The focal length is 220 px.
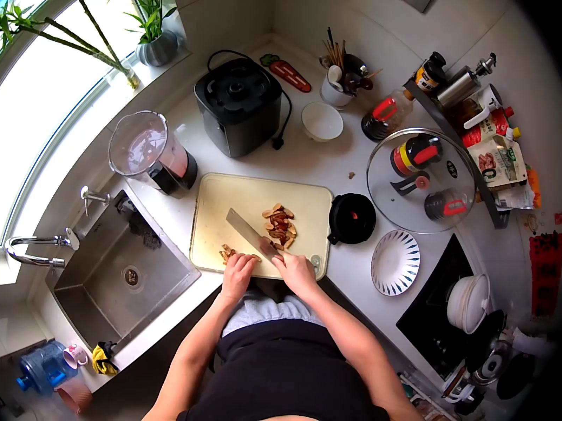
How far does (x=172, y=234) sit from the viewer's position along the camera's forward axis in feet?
1.848

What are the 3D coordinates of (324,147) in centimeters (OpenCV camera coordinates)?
(14.0, -19.4, 64.5)

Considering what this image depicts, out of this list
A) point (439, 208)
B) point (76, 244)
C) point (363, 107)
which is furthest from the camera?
point (363, 107)

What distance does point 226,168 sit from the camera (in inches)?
23.55

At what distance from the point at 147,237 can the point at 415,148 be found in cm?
98.6

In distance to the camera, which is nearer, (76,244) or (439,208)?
(76,244)

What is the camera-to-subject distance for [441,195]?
608mm

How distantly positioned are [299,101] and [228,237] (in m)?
0.491

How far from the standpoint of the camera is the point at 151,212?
560mm

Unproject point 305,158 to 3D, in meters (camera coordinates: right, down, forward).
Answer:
(0.074, -0.156, 0.633)

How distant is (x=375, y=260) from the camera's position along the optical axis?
619 millimetres

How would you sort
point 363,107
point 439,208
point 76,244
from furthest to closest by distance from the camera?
point 363,107 > point 439,208 > point 76,244

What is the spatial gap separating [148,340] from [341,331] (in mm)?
603

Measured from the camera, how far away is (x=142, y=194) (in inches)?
22.28

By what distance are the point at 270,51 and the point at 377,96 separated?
1.433ft

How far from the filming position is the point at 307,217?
1.988 ft

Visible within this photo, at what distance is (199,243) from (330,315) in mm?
391

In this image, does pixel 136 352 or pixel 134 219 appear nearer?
pixel 136 352

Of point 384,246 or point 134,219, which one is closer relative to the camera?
point 384,246

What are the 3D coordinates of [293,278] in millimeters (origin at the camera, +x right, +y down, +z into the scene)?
(29, 152, 466)

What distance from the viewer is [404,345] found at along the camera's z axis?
1.929 feet

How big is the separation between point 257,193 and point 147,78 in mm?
495

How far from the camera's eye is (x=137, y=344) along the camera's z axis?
0.509 meters
